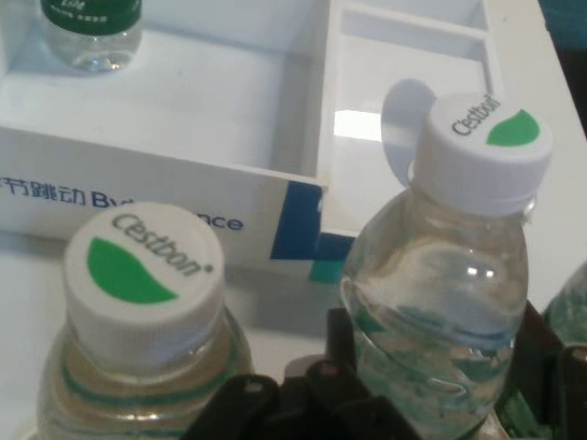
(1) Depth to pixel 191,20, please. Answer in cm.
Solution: 46.8 centimeters.
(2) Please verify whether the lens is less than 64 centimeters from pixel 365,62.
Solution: Yep.
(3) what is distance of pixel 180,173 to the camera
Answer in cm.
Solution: 30.4 centimeters.
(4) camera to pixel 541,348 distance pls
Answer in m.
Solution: 0.152 meters.
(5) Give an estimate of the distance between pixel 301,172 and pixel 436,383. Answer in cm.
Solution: 24.2 centimeters.
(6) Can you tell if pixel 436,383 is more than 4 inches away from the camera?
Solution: Yep.
